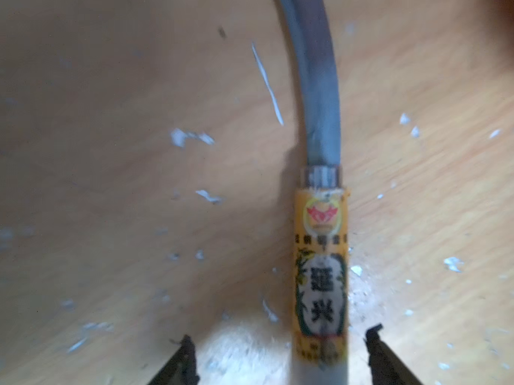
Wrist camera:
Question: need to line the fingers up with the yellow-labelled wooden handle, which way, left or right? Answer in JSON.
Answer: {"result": "right"}

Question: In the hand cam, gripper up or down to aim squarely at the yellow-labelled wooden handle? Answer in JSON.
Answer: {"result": "up"}

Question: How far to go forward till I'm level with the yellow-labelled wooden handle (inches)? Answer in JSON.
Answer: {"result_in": 0.4}

